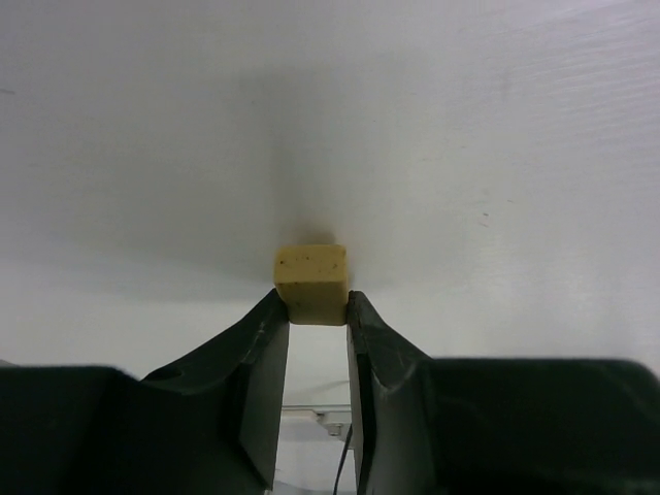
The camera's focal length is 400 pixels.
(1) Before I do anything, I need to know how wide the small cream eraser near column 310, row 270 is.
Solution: 0.9 in
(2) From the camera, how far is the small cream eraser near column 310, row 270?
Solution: 4.8 in
